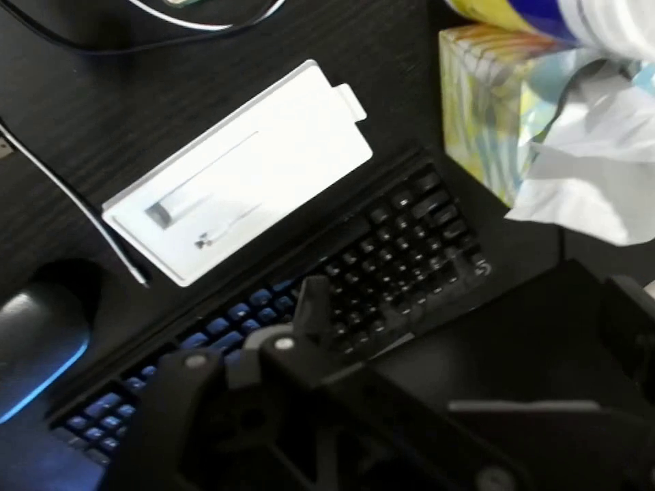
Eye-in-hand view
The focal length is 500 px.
The z-distance from the camera to the tissue box located at (487, 110) is 36.0 centimeters.
The z-distance from the camera to point (357, 380) is 9.6 centimeters.
The z-distance from the camera to the black keyboard located at (391, 252) is 46.6 centimeters.
The z-distance from the camera to the white box located at (290, 164) is 43.6 centimeters.
The z-distance from the camera to point (355, 162) is 44.6 centimeters.
The z-distance from the camera to point (595, 121) is 30.3 centimeters.
